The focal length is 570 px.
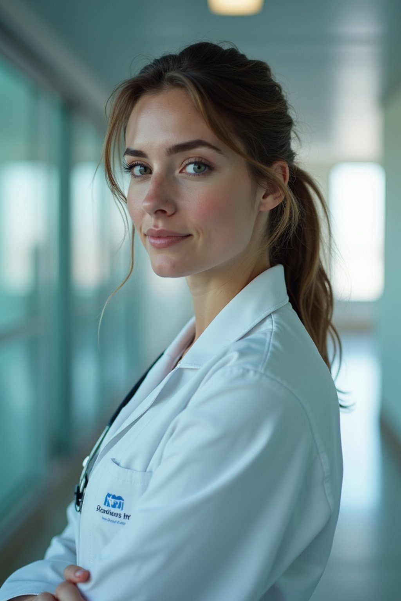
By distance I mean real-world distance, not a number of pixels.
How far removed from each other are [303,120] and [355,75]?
6.60 feet

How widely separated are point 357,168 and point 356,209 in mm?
812

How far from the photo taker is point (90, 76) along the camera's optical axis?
435 centimetres

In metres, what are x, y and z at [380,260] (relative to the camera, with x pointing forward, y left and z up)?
(11.45, -3.64, 0.81)

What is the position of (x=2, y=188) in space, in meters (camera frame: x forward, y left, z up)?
(3.13, 1.10, 0.62)

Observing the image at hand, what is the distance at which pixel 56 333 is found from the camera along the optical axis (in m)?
4.40

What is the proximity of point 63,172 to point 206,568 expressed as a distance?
3892 millimetres

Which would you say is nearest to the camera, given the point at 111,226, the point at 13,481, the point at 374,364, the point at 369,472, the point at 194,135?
the point at 194,135

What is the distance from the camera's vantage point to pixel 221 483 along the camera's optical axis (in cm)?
83

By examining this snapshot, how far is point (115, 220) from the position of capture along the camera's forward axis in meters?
6.18

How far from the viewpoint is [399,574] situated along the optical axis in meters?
2.86

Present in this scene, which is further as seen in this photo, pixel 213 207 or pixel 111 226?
pixel 111 226

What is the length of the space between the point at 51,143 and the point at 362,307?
28.3 ft

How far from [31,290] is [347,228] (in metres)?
8.88

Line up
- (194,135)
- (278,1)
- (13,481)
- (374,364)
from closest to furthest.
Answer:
1. (194,135)
2. (278,1)
3. (13,481)
4. (374,364)

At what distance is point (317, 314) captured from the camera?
148 cm

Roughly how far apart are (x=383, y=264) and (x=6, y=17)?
12.8 ft

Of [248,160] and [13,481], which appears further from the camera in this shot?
[13,481]

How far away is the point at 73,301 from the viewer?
453 centimetres

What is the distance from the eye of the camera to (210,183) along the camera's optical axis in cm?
113

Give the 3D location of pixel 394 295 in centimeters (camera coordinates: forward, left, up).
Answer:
(494, -169, 4)

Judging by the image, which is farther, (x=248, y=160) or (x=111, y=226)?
(x=111, y=226)

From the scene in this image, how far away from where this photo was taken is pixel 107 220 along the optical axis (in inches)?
229
